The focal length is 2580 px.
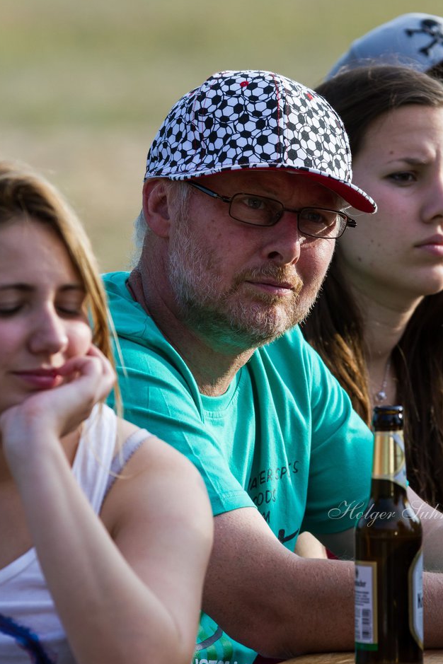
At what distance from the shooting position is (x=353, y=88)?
25.1ft

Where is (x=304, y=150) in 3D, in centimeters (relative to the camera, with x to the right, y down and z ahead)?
(18, -39, 556)

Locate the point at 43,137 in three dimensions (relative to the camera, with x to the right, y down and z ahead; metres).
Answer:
(-3.51, -3.83, 50.68)

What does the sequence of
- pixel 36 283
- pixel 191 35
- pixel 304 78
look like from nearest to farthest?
pixel 36 283, pixel 304 78, pixel 191 35

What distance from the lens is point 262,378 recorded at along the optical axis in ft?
20.5

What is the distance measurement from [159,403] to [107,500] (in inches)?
39.9

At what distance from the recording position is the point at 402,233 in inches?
290

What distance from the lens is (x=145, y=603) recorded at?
3888mm

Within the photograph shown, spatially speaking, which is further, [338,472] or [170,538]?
[338,472]

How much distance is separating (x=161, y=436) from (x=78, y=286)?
1115 millimetres

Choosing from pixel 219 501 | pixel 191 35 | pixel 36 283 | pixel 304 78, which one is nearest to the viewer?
pixel 36 283

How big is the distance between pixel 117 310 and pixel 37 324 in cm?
175

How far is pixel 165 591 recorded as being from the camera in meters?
4.02

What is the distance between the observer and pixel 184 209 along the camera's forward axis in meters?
5.79

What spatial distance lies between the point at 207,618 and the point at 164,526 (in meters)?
1.57

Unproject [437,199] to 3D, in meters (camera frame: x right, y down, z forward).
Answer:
(0.62, -0.38, 7.32)

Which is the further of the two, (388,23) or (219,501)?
(388,23)

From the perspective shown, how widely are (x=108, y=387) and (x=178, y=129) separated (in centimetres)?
172

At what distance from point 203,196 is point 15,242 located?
160cm

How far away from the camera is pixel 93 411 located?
4.52 metres

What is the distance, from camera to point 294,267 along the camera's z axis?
5.71 meters

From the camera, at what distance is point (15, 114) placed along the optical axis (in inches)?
2187

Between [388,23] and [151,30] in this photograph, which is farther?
[151,30]
